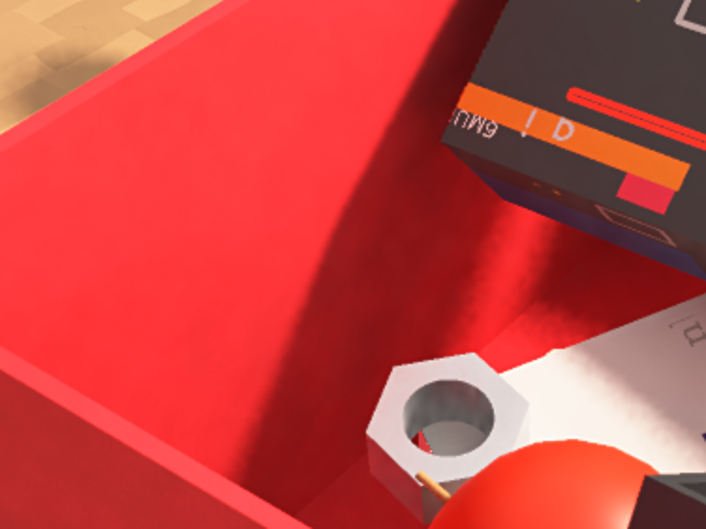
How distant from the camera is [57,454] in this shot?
403 mm

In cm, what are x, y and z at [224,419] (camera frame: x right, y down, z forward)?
(-3.9, 4.6, 60.7)

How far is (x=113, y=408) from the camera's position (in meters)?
0.550

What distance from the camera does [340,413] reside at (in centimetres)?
67.5

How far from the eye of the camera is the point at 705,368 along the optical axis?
22.53 inches

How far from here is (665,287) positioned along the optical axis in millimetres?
795

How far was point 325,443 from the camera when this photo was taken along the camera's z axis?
0.676 m

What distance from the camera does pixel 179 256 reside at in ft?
1.787

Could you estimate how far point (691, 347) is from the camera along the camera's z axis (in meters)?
0.576

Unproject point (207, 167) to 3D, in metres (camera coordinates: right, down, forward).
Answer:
(-0.039, -0.026, 0.537)

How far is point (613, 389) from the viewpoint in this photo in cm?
56.9

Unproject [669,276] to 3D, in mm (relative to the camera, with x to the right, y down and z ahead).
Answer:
(124, 5, 801)
